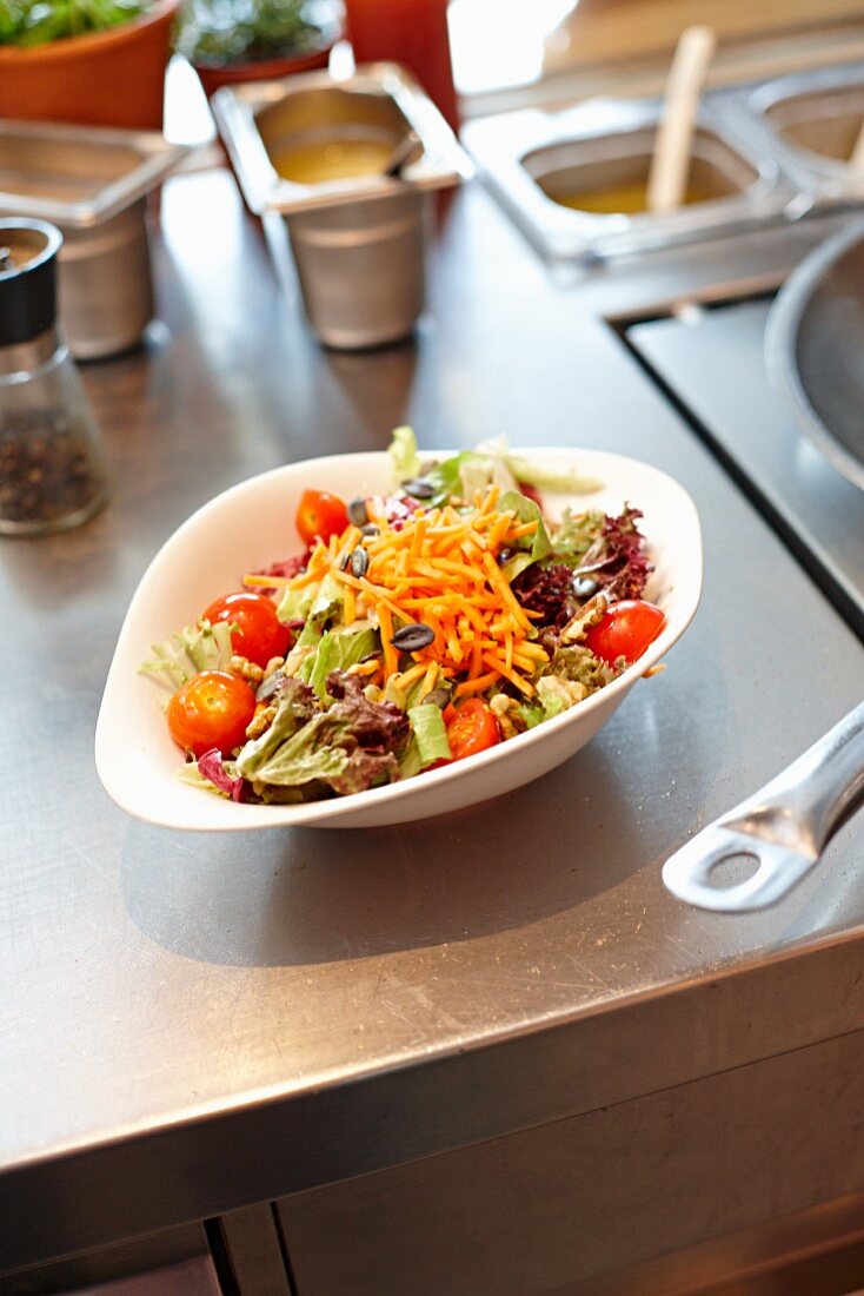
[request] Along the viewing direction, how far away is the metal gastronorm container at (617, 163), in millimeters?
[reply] Approximately 1202 mm
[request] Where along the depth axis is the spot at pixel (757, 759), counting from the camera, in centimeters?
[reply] Approximately 76.4 cm
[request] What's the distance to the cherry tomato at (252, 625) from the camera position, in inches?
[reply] Approximately 29.8 in
